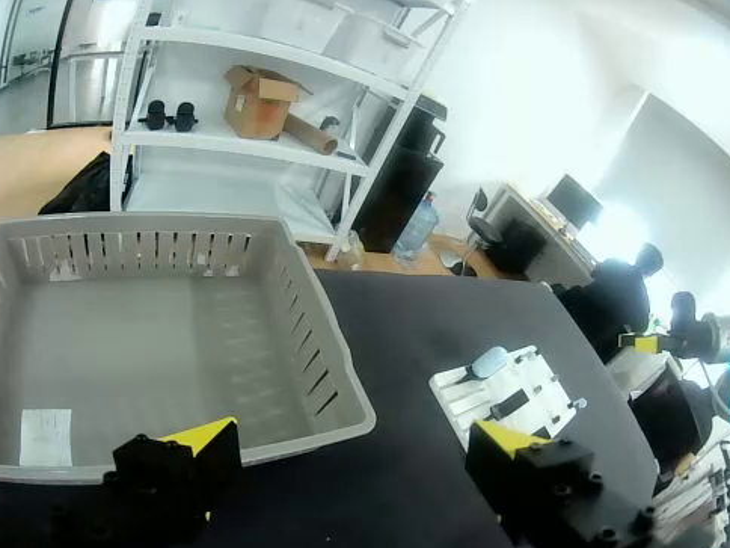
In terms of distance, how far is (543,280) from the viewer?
2542 mm

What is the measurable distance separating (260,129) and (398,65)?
63.7 cm

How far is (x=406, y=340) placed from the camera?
391 mm

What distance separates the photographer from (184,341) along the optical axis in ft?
0.845

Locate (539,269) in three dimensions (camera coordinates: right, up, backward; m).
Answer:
(1.580, 0.075, -2.580)

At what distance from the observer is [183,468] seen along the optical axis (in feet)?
0.184

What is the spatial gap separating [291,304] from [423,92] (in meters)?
1.835

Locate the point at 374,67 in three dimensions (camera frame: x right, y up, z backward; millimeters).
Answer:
(49, 861, -1115)

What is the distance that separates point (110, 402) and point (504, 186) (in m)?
2.798

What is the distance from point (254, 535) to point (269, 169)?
6.111 ft

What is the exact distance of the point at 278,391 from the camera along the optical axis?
0.266m

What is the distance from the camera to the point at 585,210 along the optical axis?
7.068 feet

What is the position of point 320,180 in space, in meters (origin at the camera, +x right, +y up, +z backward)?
(-0.270, 0.583, -1.898)

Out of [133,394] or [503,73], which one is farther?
[503,73]

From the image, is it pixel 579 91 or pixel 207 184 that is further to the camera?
pixel 579 91

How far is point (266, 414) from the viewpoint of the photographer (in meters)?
0.243

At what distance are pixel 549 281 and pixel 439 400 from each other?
8.763 feet

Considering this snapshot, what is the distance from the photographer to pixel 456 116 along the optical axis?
73.77 inches

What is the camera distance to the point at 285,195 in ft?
5.835

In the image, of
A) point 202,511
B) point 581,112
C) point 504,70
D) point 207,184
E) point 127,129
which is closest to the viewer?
point 202,511

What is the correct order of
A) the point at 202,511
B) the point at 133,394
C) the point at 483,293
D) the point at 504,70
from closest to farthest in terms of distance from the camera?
the point at 202,511
the point at 133,394
the point at 483,293
the point at 504,70

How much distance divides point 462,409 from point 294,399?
194 mm

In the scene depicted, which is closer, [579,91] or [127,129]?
[127,129]
